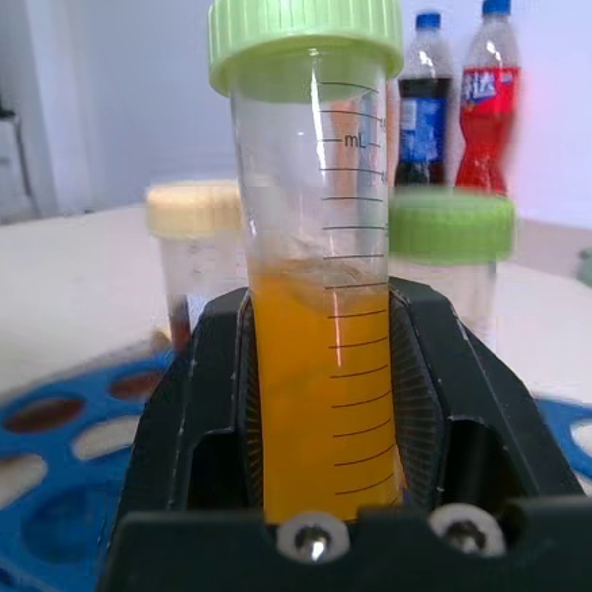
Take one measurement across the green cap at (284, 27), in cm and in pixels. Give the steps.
Actual size ≈ 2.9 cm
Edge pixels: (209, 35), (399, 17)
Size in pixels = √((399 − 209)² + (35 − 17)²) = 191 px
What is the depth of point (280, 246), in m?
0.086
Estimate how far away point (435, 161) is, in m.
0.688
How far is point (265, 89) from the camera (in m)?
0.080
